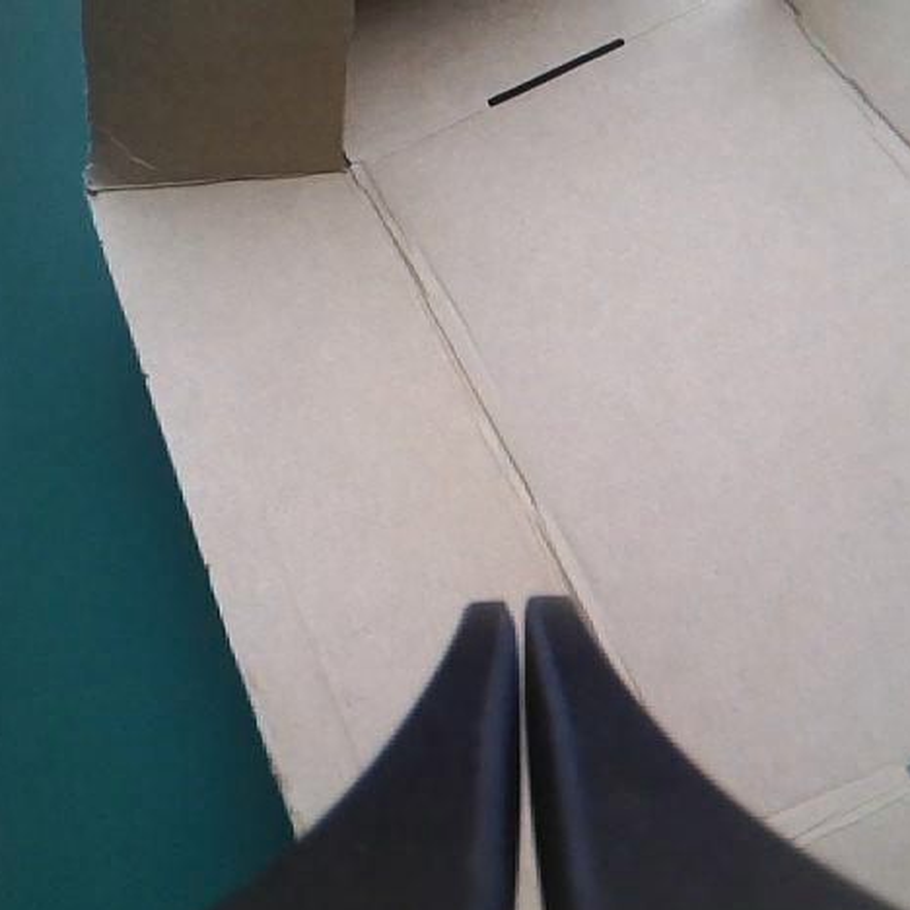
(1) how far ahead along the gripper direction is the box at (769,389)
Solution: 0.190 meters more.
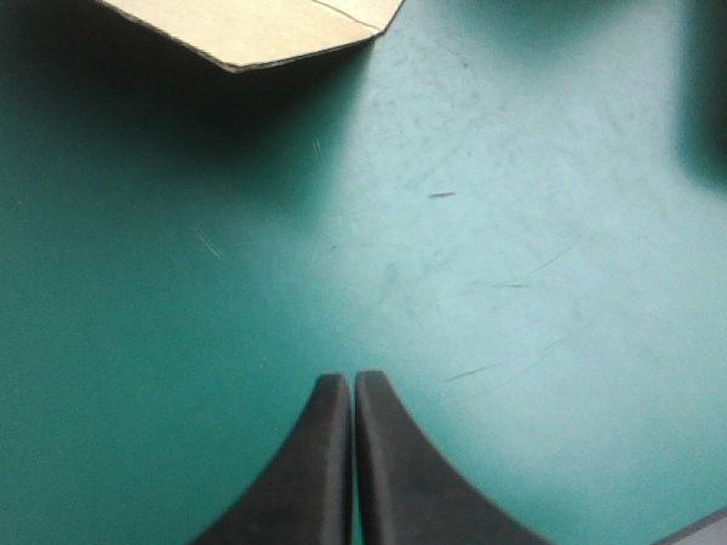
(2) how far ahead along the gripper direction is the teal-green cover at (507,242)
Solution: 0.089 meters more.
